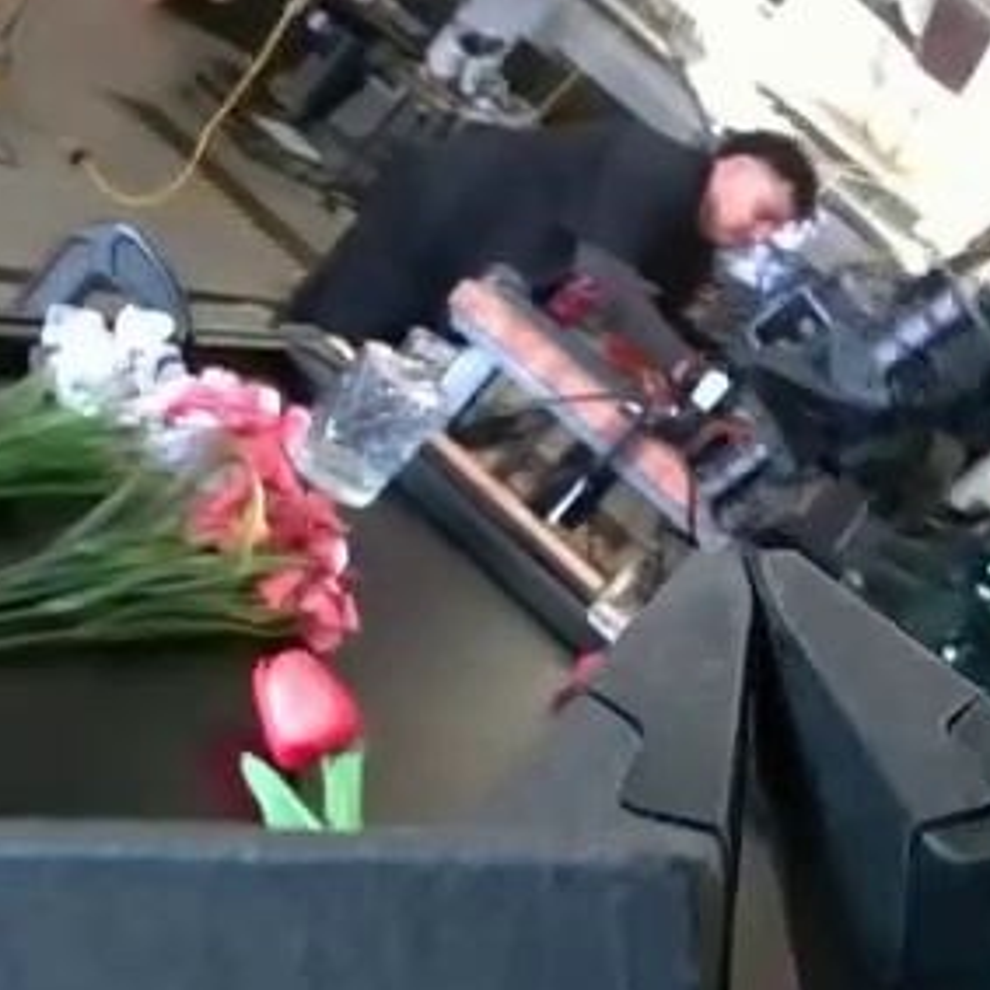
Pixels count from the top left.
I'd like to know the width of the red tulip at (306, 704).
3.1 cm.

